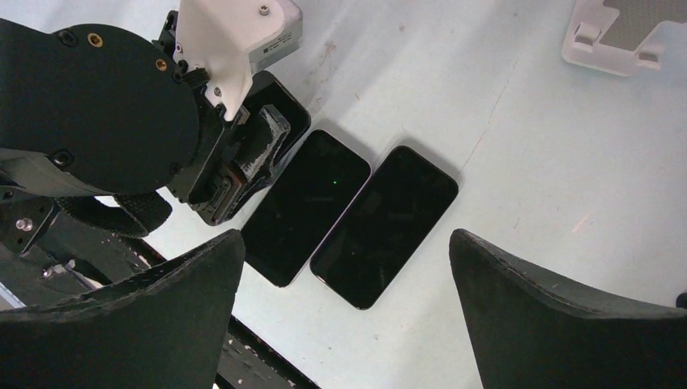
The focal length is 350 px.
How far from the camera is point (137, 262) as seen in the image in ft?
1.162

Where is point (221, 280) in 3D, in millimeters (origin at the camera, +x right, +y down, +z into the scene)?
(-44, 30, 123)

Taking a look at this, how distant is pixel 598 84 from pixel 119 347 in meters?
0.386

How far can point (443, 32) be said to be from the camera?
1.077 ft

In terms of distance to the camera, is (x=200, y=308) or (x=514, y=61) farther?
(x=514, y=61)

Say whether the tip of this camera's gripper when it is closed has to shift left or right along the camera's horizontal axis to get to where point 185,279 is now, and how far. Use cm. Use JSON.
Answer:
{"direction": "left", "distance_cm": 4.4}

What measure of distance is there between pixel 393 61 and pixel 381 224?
0.156m

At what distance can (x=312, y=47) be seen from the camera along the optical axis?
343 millimetres

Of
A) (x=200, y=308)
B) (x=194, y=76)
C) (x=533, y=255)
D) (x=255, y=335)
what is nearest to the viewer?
(x=200, y=308)

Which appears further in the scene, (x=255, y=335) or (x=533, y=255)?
(x=255, y=335)

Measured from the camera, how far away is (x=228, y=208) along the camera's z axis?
25.4 cm

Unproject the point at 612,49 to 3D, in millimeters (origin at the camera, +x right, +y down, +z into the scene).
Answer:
(220, -121, 284)

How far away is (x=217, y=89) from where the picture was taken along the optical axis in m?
0.208

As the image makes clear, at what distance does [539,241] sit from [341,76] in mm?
239

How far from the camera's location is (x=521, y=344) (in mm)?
87

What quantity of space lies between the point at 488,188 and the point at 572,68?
0.133 metres

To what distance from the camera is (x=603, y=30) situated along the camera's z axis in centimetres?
27.8

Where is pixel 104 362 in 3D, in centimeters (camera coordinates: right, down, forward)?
(-4.6, 3.2, 6.5)

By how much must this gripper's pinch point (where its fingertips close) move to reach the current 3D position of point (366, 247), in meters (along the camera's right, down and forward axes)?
(0.019, 0.030, 0.173)

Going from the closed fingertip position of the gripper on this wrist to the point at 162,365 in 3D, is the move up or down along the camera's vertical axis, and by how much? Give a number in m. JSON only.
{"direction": "down", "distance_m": 0.024}

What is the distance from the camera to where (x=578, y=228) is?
0.308 m

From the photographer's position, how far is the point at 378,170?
32.3 centimetres

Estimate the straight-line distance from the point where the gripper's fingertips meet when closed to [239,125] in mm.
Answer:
116

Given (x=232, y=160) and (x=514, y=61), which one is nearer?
(x=232, y=160)

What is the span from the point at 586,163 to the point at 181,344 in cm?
34.4

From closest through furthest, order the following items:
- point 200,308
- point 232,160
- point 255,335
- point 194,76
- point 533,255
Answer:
point 200,308 < point 194,76 < point 232,160 < point 533,255 < point 255,335

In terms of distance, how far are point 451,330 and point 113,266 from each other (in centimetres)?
34.3
